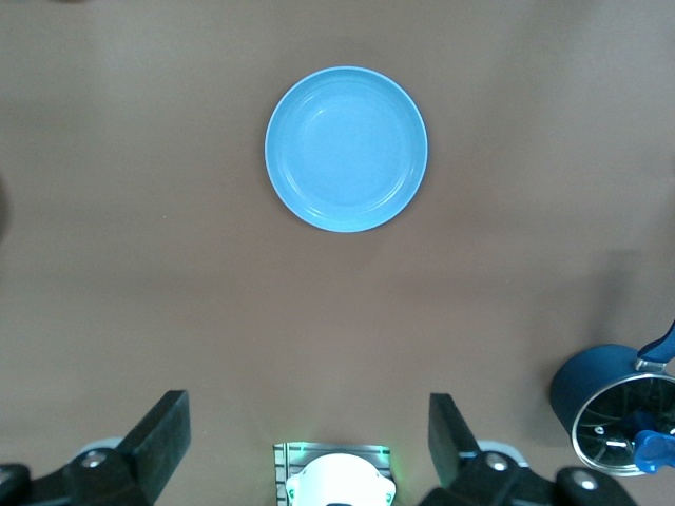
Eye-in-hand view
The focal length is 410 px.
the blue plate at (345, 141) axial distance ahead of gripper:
37.0cm
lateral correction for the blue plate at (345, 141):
Right
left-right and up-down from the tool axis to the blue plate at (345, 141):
Right by 2.1cm, up by 16.0cm
